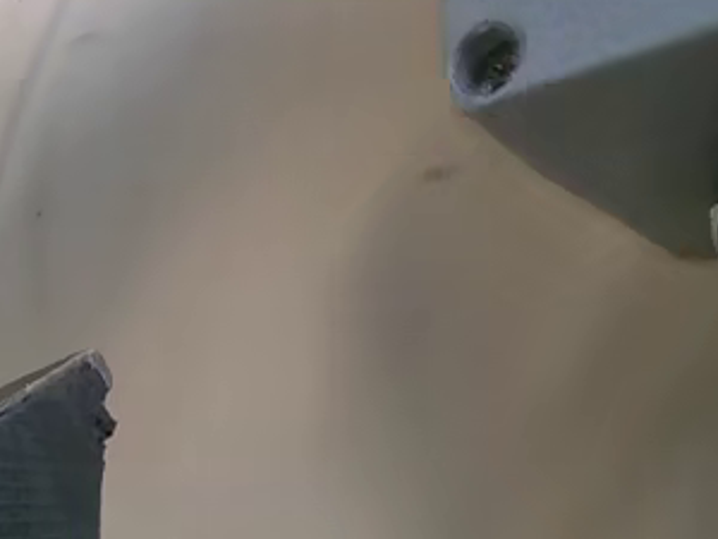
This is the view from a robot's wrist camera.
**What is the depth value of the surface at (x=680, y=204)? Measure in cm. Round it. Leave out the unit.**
11

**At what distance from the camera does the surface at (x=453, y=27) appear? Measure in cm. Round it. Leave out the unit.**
9

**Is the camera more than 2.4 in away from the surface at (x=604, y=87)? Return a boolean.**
True

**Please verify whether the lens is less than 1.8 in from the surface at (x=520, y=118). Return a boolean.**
False

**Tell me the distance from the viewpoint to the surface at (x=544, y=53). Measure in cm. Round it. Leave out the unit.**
9

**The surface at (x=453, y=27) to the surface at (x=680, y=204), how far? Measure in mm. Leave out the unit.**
39

